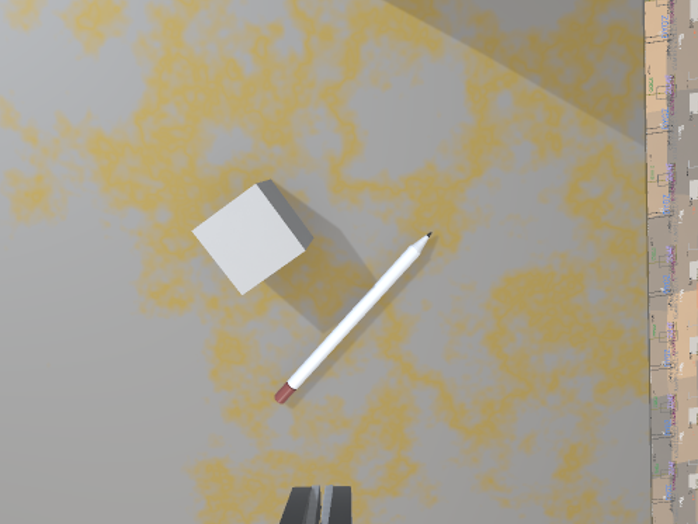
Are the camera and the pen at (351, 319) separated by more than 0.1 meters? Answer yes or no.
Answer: yes
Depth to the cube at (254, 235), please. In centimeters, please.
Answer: The depth is 26.7 centimeters.
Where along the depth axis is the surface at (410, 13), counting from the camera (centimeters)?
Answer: About 28.1 centimeters from the camera.
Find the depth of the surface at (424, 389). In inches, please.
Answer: 12.7 inches from the camera.
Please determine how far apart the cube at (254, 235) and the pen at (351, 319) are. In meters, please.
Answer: Around 0.076 meters, point to point.
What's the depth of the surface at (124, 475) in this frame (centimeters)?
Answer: Roughly 34.2 centimeters from the viewpoint.
